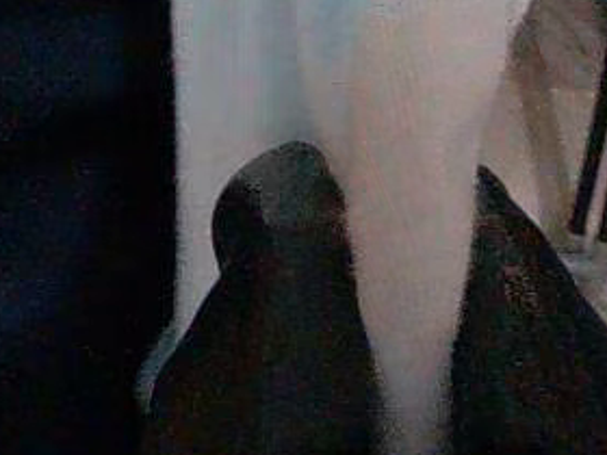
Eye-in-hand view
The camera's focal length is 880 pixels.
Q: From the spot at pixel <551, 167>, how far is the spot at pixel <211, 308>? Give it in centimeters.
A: 92 cm.
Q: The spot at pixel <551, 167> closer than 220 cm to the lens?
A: Yes.
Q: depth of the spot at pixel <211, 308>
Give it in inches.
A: 3 in.
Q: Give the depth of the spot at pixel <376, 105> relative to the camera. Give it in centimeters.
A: 6 cm.
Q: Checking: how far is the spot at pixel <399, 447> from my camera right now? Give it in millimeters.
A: 63 mm.
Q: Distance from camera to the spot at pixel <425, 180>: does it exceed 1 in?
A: Yes.
